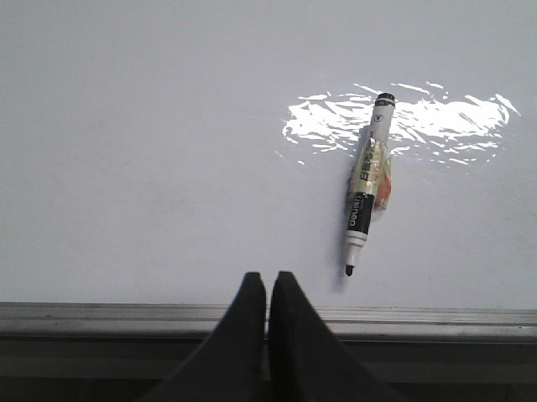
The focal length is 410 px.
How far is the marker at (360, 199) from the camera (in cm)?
30.0
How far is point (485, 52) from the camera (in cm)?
35.8
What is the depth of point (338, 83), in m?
0.34
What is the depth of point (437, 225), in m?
0.30
